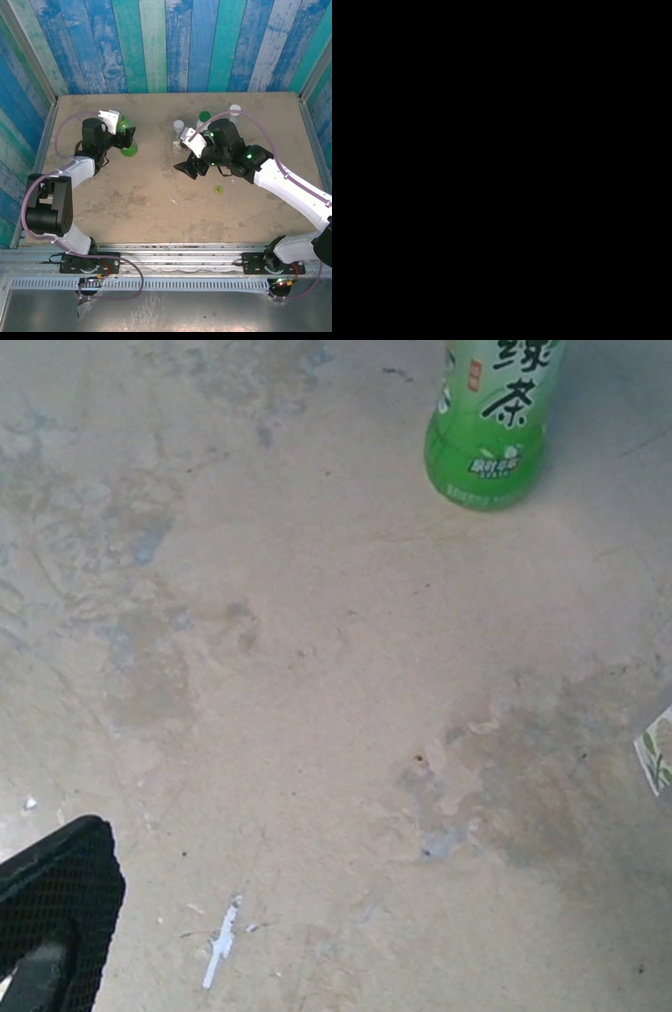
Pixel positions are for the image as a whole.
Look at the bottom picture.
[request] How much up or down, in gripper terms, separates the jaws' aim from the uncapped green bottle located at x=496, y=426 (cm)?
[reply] 0.2 cm up
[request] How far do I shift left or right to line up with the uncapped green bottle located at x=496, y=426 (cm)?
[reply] 4.5 cm to the right
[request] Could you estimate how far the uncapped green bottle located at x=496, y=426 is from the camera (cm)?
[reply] 33.8 cm
